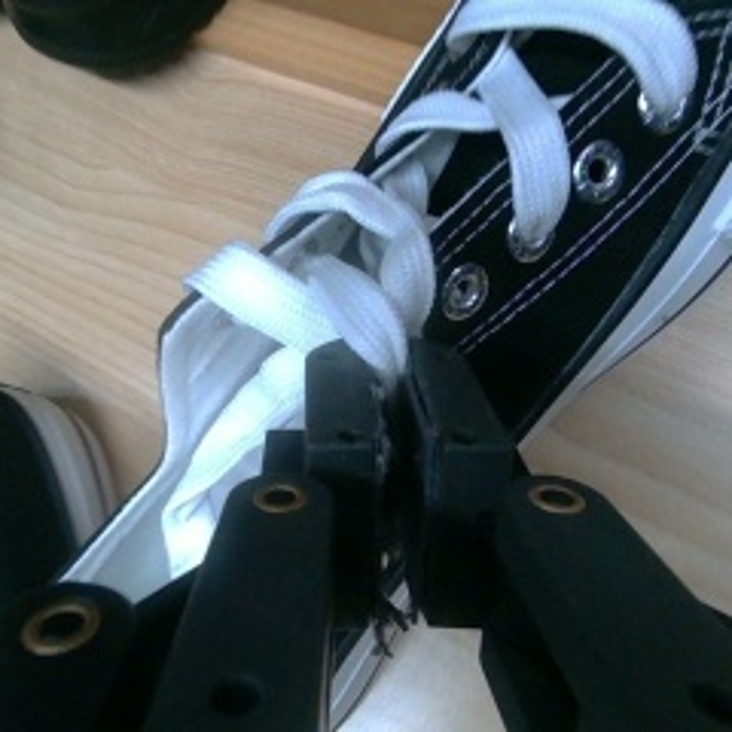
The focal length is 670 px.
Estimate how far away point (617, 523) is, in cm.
6.8
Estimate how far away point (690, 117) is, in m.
0.095
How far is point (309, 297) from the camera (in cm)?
10.5
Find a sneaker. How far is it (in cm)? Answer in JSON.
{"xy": [596, 160], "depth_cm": 10.3}
